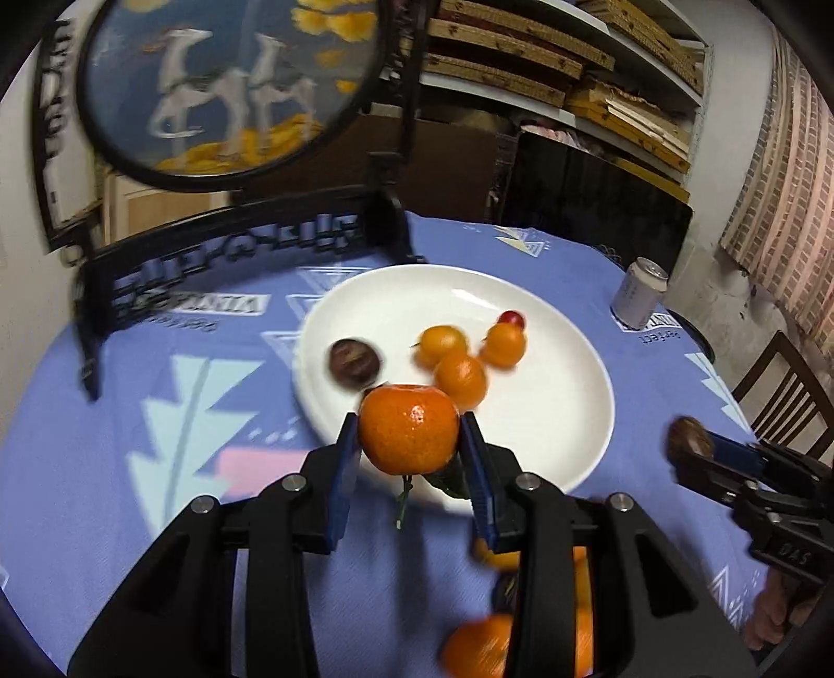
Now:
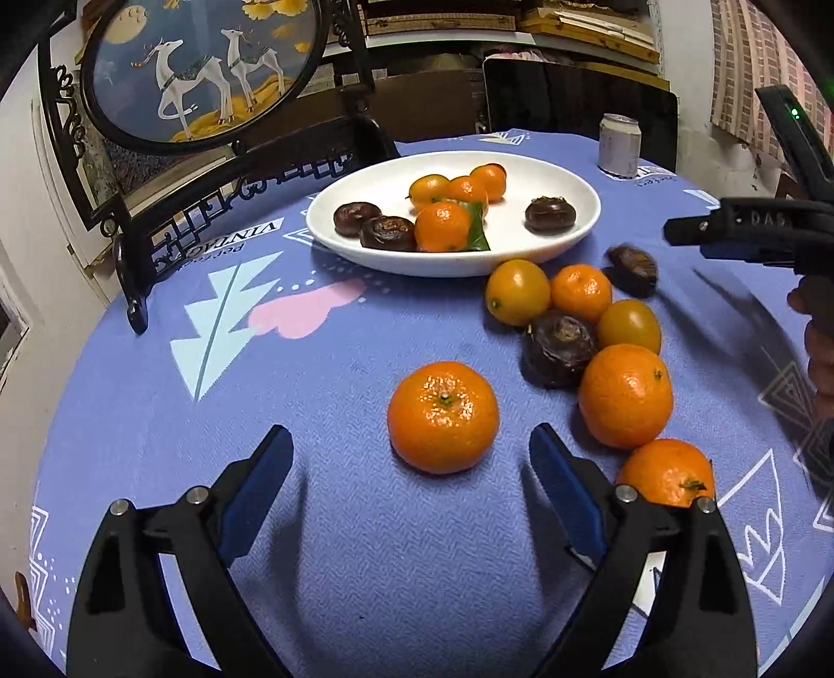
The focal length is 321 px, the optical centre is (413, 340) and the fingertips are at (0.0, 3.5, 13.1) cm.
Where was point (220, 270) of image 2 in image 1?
[187, 356]
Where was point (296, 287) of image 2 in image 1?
[273, 438]
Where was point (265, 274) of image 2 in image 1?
[238, 394]
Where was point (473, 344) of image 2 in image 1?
[453, 574]
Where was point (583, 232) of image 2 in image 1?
[589, 474]
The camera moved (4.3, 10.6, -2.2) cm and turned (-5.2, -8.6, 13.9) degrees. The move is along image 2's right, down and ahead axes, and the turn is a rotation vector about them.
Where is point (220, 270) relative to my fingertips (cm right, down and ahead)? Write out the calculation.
Same point in image 1: (187, 356)
Lens distortion: too large to triangulate
Depth by eye ≈ 27.9 cm
Right of the camera ≈ -19.6 cm
Down from the camera ≈ -7.1 cm
From the fingertips = (right, down, depth) - fingertips = (-19.6, -7.1, 27.9) - (0.0, 3.5, 13.1) = (-19.6, -10.6, 14.8) cm
Between the fingers? no
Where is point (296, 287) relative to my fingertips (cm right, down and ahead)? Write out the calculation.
Same point in image 1: (273, 438)
Lens distortion: too large to triangulate
Depth by eye ≈ 23.5 cm
Right of the camera ≈ -9.0 cm
Down from the camera ≈ -4.1 cm
From the fingertips = (right, down, depth) - fingertips = (-9.0, -4.1, 23.5) - (0.0, 3.5, 13.1) = (-9.0, -7.6, 10.4) cm
Between the fingers? no
